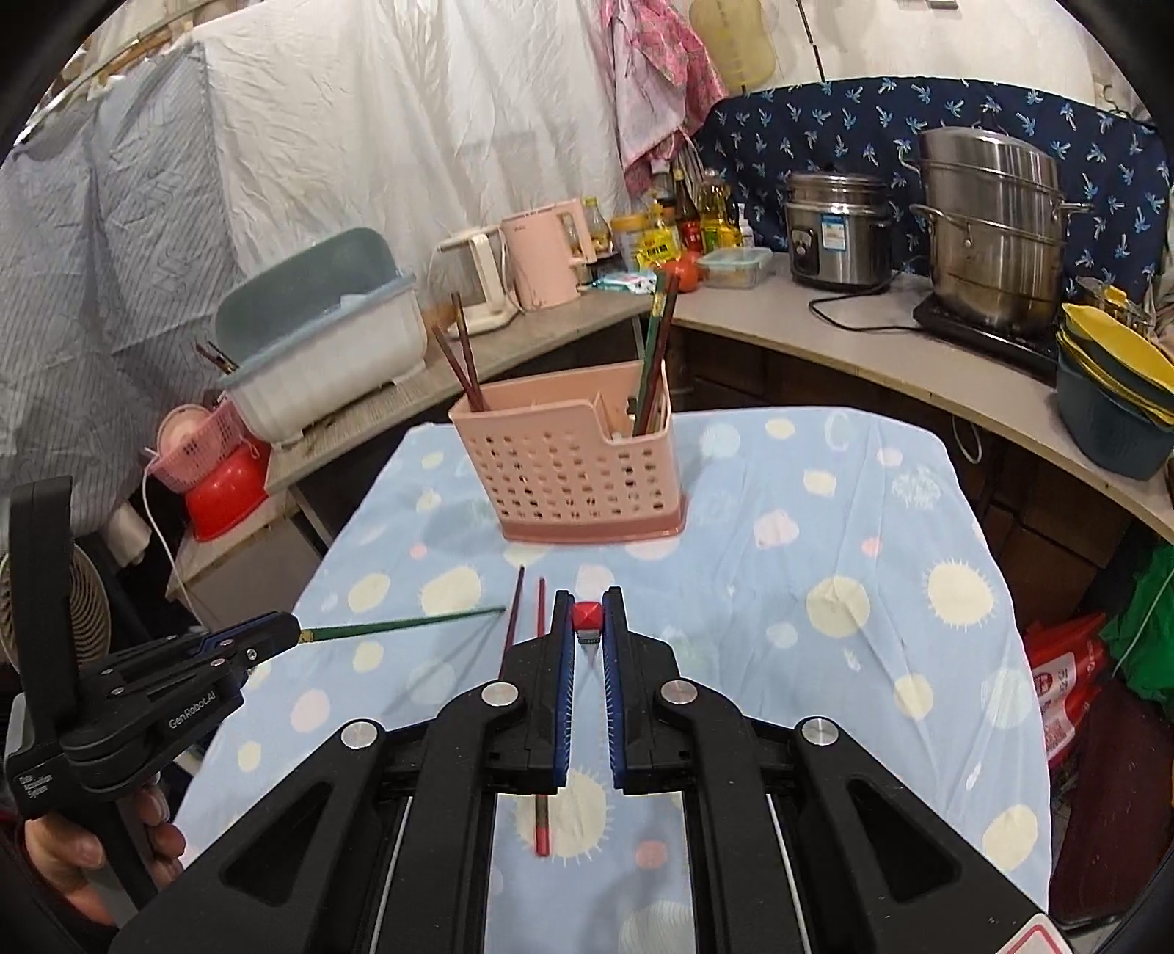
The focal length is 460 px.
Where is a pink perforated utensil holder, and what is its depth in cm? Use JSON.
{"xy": [556, 472], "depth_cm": 38.6}
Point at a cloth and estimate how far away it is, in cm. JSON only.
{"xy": [829, 577], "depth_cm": 31.7}
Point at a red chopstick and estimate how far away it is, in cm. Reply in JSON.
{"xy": [540, 833], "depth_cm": 22.4}
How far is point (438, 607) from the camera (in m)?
0.403
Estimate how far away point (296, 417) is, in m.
0.679
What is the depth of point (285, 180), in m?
0.633
